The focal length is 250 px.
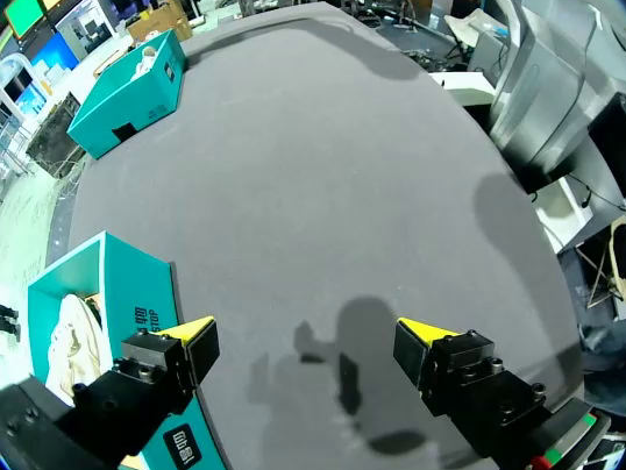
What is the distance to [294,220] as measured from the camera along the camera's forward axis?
34.3cm

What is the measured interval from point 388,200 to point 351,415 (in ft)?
0.97

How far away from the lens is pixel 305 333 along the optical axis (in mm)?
287

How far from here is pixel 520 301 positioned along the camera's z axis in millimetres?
261

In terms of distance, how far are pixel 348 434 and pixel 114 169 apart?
0.70 metres

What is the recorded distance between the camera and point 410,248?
0.31 metres

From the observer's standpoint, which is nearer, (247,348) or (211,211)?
(247,348)

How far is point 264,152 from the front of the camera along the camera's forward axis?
394 millimetres

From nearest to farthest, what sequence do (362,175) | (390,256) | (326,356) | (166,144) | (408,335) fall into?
(408,335)
(326,356)
(390,256)
(362,175)
(166,144)

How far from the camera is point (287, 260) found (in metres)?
0.32

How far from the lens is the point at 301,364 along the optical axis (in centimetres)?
27.3

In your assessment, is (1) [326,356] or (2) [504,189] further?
(2) [504,189]

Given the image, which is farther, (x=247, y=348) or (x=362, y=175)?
(x=362, y=175)

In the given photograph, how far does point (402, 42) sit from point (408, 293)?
2.44 metres

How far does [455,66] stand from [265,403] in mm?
1905

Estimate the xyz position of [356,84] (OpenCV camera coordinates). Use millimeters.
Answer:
(91, -318, 445)

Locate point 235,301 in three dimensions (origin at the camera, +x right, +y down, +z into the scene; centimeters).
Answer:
(-10.3, 8.9, 30.9)

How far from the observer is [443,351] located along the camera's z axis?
6.8 cm

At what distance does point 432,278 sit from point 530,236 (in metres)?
0.21

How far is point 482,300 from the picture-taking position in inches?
10.75

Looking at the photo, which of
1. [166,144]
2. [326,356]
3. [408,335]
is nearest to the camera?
[408,335]

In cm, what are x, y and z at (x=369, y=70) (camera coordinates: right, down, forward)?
(12.8, -37.9, 46.4)

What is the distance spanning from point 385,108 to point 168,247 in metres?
0.46
